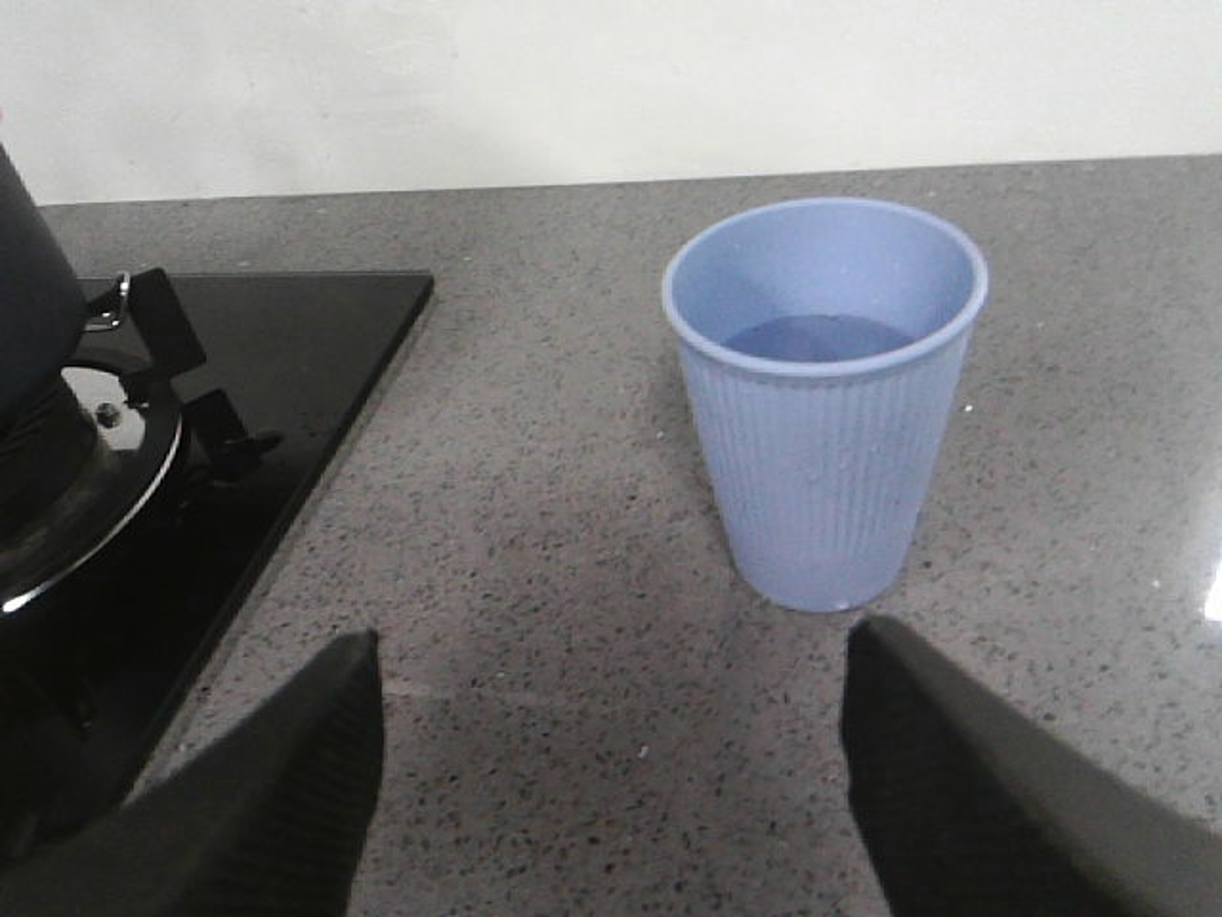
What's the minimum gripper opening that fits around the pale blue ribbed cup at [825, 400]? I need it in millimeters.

73 mm

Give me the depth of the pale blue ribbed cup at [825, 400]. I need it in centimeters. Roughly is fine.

22 cm

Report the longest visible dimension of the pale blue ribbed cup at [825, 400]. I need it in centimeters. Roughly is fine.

12 cm

